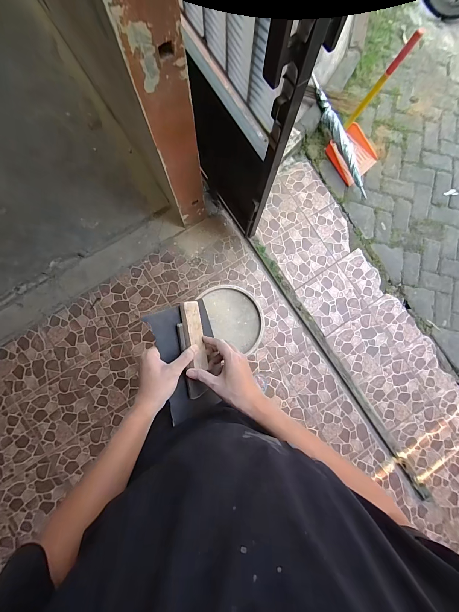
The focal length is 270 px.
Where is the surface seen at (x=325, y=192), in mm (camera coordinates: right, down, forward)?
(556, -656, 1592)

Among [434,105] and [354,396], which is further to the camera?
[434,105]

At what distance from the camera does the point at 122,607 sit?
175mm

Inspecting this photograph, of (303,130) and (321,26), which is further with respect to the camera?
(303,130)

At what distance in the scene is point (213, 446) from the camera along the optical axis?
1.111 feet

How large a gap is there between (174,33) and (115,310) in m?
1.157

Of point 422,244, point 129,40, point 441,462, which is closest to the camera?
point 129,40

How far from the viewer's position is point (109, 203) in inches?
56.58

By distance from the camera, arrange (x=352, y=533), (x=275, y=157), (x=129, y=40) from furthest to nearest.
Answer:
(x=275, y=157)
(x=129, y=40)
(x=352, y=533)

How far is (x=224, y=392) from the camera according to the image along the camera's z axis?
471 millimetres

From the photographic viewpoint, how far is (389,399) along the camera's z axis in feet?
4.796

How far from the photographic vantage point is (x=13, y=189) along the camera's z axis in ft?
4.796

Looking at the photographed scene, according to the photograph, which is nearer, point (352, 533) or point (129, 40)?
point (352, 533)

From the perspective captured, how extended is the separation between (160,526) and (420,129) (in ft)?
7.678

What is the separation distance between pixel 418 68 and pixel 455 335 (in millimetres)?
1764

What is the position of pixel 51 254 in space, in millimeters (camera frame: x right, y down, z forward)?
(-897, -260, 1381)

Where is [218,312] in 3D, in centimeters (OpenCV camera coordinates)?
(-4.2, 2.7, 108.0)

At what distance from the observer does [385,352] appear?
1496 millimetres

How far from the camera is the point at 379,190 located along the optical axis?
1.676 meters

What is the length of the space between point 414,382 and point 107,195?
1925 millimetres

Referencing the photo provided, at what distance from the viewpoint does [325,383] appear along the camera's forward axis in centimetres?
145.5

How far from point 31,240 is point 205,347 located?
1286mm

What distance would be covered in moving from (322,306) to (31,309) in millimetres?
1521
